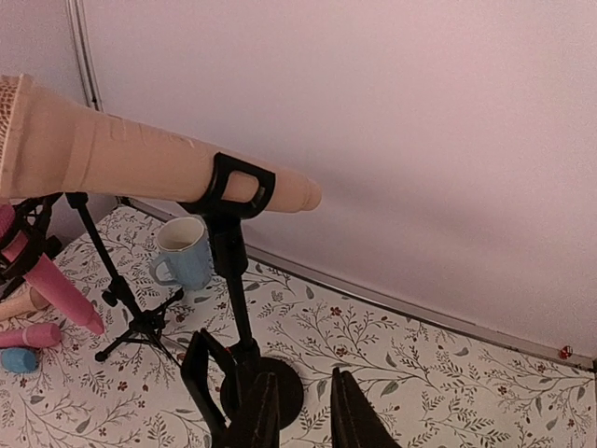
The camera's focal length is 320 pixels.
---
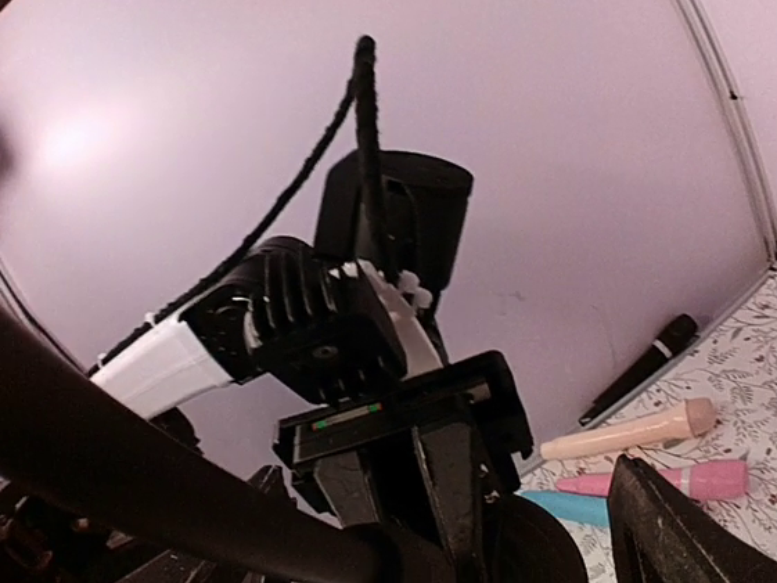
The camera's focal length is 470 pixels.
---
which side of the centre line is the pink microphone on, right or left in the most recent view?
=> right
